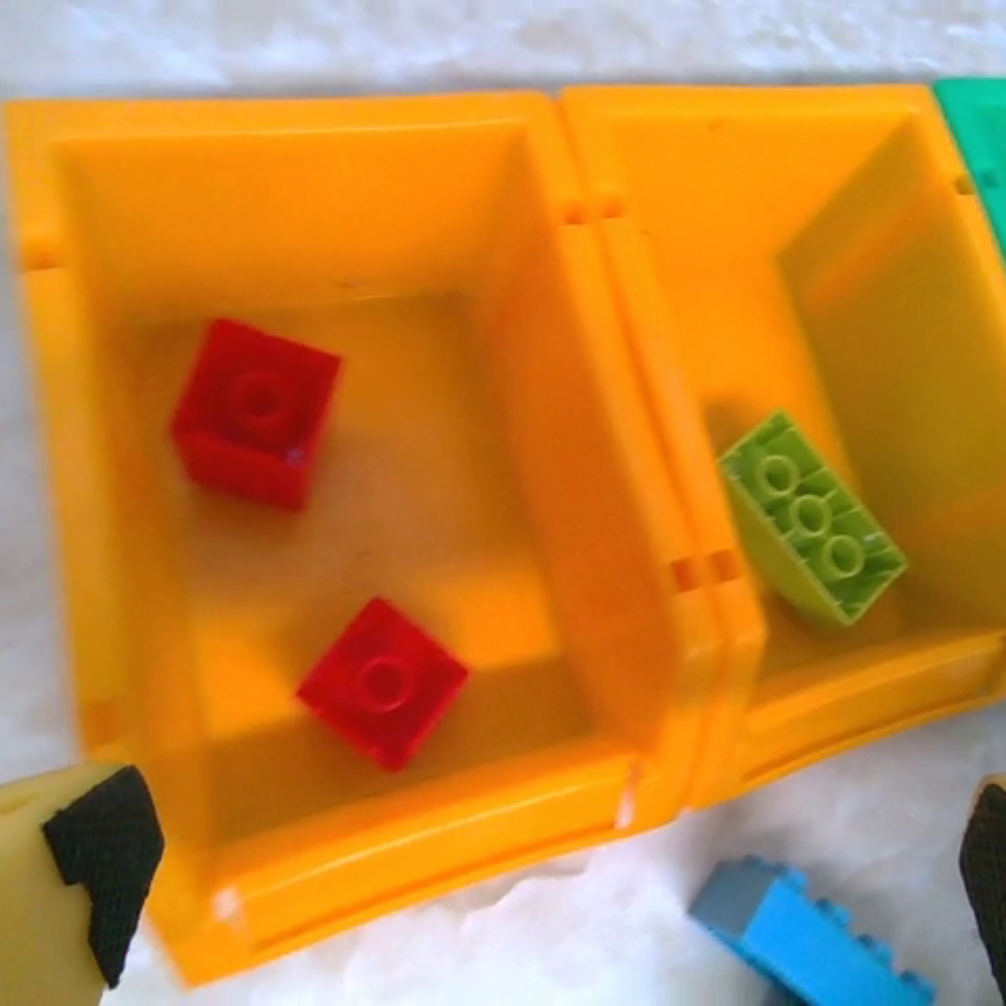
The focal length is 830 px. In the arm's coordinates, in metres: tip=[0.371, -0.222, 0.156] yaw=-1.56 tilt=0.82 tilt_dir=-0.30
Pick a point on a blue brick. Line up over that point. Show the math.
Blue brick: at (757, 906)
Where the gripper would land: (412, 793)
Offset right in the image ~ 0.092 m
Offset up in the image ~ -0.028 m
Image right, in the arm's axes = (cos(yaw), sin(yaw)) = (cos(-1.56), sin(-1.56)) = (0.011, -1.000)
Image up, in the arm's axes = (-sin(yaw), cos(yaw)) = (1.000, 0.011)
Move = offset right * image right + offset up * image up = 0.092 * (0.011, -1.000) + (-0.028) * (1.000, 0.011) = (-0.027, -0.092) m
Target = tip + move = (0.371, -0.222) + (-0.027, -0.092) = (0.344, -0.314) m
Length of the move = sqrt((-0.027)**2 + (-0.092)**2) = 0.096 m
Lined up already (within 0.02 m)? 0.096 >= 0.02, so no
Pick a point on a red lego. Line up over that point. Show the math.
Red lego: at (250, 418)
Where the gripper would land: (412, 793)
Offset right in the image ~ -0.045 m
Offset up in the image ~ 0.084 m
Image right, in the arm's axes = (cos(yaw), sin(yaw)) = (cos(-1.56), sin(-1.56)) = (0.011, -1.000)
Image up, in the arm's axes = (-sin(yaw), cos(yaw)) = (1.000, 0.011)
Move = offset right * image right + offset up * image up = -0.045 * (0.011, -1.000) + 0.084 * (1.000, 0.011) = (0.084, 0.046) m
Target = tip + move = (0.371, -0.222) + (0.084, 0.046) = (0.455, -0.176) m
Length of the move = sqrt(0.084**2 + 0.046**2) = 0.096 m
Lined up already (within 0.02 m)? 0.096 >= 0.02, so no
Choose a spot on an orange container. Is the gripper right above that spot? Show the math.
Orange container: at (807, 267)
Where the gripper would land: (412, 793)
Offset right in the image ~ 0.132 m
Offset up in the image ~ 0.178 m
Image right, in the arm's axes = (cos(yaw), sin(yaw)) = (cos(-1.56), sin(-1.56)) = (0.011, -1.000)
Image up, in the arm's axes = (-sin(yaw), cos(yaw)) = (1.000, 0.011)
Move = offset right * image right + offset up * image up = 0.132 * (0.011, -1.000) + 0.178 * (1.000, 0.011) = (0.179, -0.130) m
Target = tip + move = (0.371, -0.222) + (0.179, -0.130) = (0.550, -0.352) m
Length of the move = sqrt(0.179**2 + (-0.130)**2) = 0.221 m
Lined up (within 0.02 m)? 0.221 >= 0.02, so no
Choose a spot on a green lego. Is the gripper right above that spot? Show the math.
Green lego: at (812, 539)
Where the gripper would land: (412, 793)
Offset right in the image ~ 0.123 m
Offset up in the image ~ 0.075 m
Image right, in the arm's axes = (cos(yaw), sin(yaw)) = (cos(-1.56), sin(-1.56)) = (0.011, -1.000)
Image up, in the arm's axes = (-sin(yaw), cos(yaw)) = (1.000, 0.011)
Move = offset right * image right + offset up * image up = 0.123 * (0.011, -1.000) + 0.075 * (1.000, 0.011) = (0.076, -0.122) m
Target = tip + move = (0.371, -0.222) + (0.076, -0.122) = (0.447, -0.344) m
Length of the move = sqrt(0.076**2 + (-0.122)**2) = 0.144 m
Lined up (within 0.02 m)? 0.144 >= 0.02, so no
